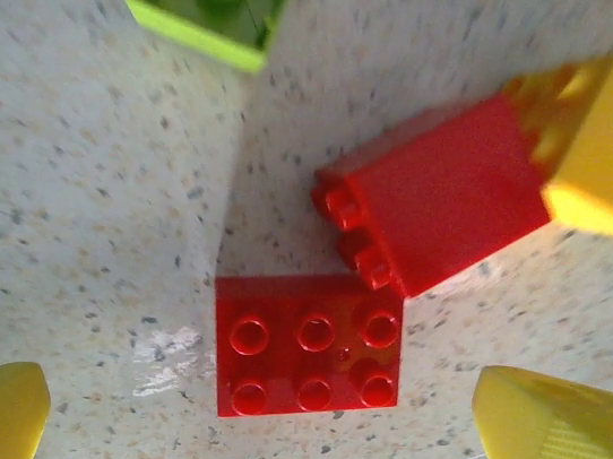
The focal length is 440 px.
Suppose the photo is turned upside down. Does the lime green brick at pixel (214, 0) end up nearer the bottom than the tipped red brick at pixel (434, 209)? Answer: yes
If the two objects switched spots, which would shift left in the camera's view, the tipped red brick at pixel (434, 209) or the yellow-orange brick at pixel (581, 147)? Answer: the yellow-orange brick
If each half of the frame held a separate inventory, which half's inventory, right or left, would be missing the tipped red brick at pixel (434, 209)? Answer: left
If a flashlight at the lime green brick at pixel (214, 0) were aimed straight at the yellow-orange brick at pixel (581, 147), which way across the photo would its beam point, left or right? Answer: right
